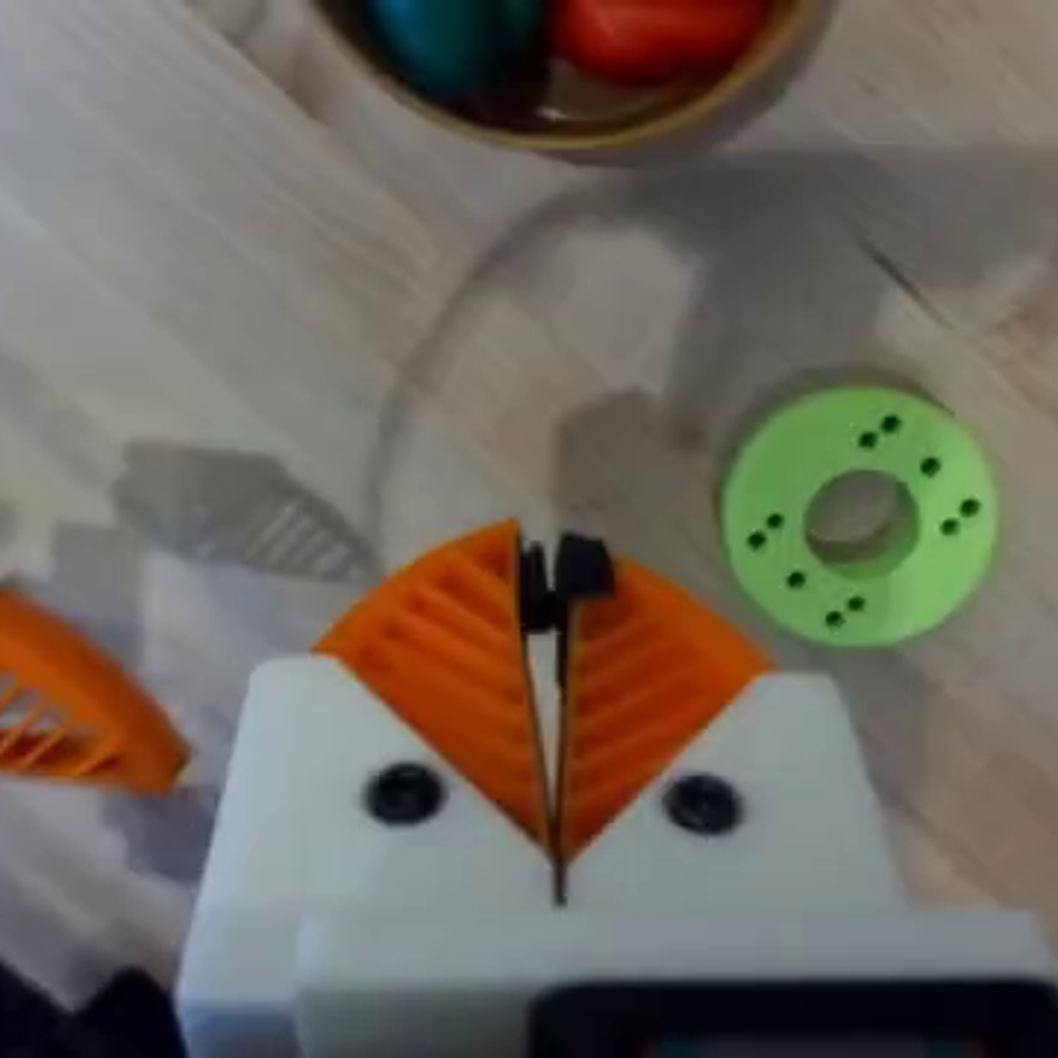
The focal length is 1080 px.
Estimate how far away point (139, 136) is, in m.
0.36
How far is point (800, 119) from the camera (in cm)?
34.1
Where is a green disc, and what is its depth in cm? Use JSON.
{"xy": [856, 592], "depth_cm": 36.0}
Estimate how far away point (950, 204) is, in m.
0.34
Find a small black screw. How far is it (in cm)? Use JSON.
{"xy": [407, 792], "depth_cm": 14.1}
